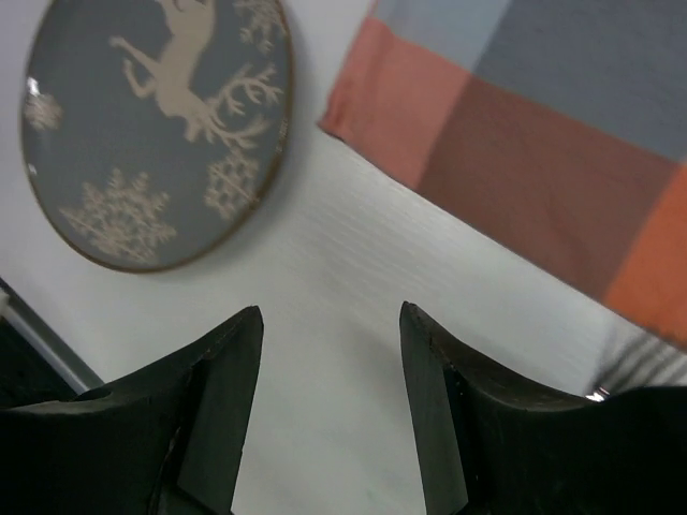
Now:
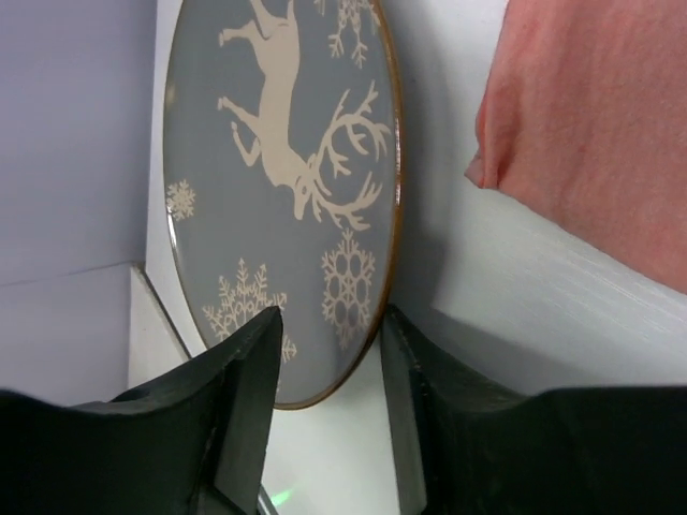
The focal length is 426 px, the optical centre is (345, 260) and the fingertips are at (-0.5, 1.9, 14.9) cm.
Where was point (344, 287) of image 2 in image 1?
[229, 184]
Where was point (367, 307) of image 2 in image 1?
[249, 192]
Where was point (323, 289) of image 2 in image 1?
[207, 186]
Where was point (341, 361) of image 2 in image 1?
[223, 226]
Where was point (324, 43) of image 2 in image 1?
[236, 32]
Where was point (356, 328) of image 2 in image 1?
[238, 206]
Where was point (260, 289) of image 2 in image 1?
[138, 192]
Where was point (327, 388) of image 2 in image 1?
[196, 251]
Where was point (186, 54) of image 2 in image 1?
out of view
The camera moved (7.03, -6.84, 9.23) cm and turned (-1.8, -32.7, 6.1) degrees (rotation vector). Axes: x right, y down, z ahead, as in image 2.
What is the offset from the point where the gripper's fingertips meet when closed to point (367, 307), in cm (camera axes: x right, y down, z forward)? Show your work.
Match in image 1: (249, 192)
Lens distortion: small
Without the rotation = (249, 192) rotated by (1.8, 32.7, -6.1) degrees = (492, 173)
Shift in y = 173 - 307 = -134 px
Pixels from centre = 173 - 260 = -87 px
Depth = (focal length * move down - pixels from centre * move ahead) / shift = (426 * (-6.84) - (-87) * 9.23) / (-134) = (-2913.84 - (-803.01)) / (-134) = -2110.83 / (-134) = 15.8 cm
Right of the camera = (x - centre x) * depth / focal length = (367 - 345) * 15.8 / 426 = 0.8 cm
Down from the camera = (y - centre y) * depth / focal length = (307 - 260) * 15.8 / 426 = 1.7 cm
From the fingertips = (right, down, depth) - fingertips = (0.8, 1.7, 15.8) - (-0.5, 1.9, 14.9) = (1.3, -0.2, 0.9) cm
Between the fingers? maybe
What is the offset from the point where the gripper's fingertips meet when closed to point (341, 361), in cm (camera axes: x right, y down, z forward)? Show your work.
Match in image 1: (223, 226)
Lens distortion: small
Without the rotation = (223, 226) rotated by (1.8, 32.7, -6.1) degrees = (469, 212)
Shift in y = 212 - 361 = -149 px
Pixels from centre = 212 - 260 = -48 px
Depth = (focal length * move down - pixels from centre * move ahead) / shift = (426 * (-6.84) - (-48) * 9.23) / (-149) = (-2913.84 - (-443.04)) / (-149) = -2470.8 / (-149) = 16.6 cm
Right of the camera = (x - centre x) * depth / focal length = (341 - 345) * 16.6 / 426 = -0.2 cm
Down from the camera = (y - centre y) * depth / focal length = (361 - 260) * 16.6 / 426 = 3.9 cm
From the fingertips = (right, down, depth) - fingertips = (-0.2, 3.9, 16.6) - (-0.5, 1.9, 14.9) = (0.3, 2.0, 1.7) cm
Between the fingers? no
